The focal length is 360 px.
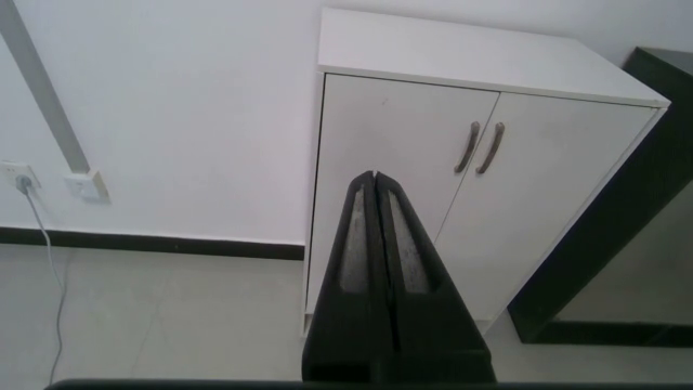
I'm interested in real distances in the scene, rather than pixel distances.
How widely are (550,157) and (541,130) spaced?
5.9cm

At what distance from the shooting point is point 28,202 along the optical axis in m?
0.930

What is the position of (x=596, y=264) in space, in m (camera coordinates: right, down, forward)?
(0.533, 0.139, 0.752)

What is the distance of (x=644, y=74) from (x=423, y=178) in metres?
0.508

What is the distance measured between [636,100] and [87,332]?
4.004 feet

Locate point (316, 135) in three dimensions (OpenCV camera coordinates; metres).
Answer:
(-0.040, -0.086, 0.480)

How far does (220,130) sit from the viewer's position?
2.598 ft

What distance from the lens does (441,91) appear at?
0.453 metres

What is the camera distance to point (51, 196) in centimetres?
91.5

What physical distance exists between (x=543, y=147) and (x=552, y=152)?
21mm

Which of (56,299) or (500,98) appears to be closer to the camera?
(500,98)

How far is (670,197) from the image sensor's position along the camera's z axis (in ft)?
2.004

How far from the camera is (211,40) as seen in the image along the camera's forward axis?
661 millimetres

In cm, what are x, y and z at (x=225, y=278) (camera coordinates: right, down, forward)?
(-35.0, 23.1, 103.1)

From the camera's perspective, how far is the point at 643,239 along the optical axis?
690 millimetres

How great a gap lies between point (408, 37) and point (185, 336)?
86.6cm

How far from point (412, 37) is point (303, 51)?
0.230 m

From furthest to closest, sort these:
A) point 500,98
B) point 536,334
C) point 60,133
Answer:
point 536,334 > point 60,133 > point 500,98

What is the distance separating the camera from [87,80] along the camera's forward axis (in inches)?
27.75

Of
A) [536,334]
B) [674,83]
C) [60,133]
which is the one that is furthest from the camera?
[536,334]

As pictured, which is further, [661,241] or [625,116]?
[661,241]

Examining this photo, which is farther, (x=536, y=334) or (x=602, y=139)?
(x=536, y=334)

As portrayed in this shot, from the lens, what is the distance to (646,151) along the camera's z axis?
65.7 centimetres
